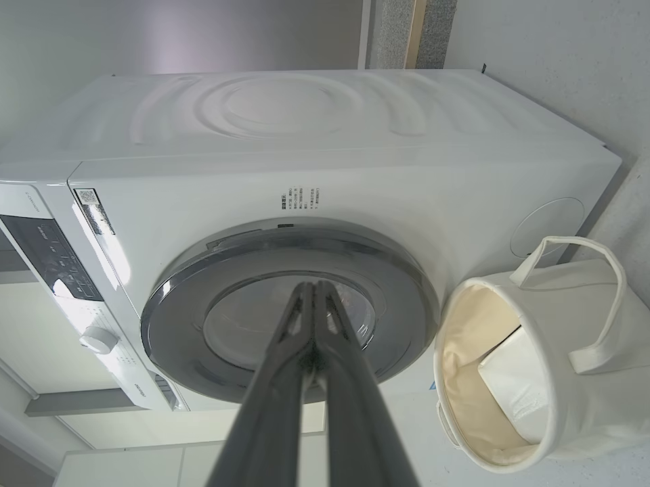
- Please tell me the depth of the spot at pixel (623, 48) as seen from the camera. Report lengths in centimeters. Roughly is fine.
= 45
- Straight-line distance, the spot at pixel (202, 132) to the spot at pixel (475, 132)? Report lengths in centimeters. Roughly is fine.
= 39
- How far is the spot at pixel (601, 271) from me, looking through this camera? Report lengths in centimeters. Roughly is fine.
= 46
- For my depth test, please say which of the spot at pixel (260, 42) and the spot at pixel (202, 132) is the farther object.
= spot at pixel (260, 42)
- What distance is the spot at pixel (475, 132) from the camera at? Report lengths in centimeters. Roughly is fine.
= 48
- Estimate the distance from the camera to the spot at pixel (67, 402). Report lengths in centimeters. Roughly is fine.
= 198
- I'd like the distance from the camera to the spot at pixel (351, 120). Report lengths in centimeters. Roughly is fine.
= 50
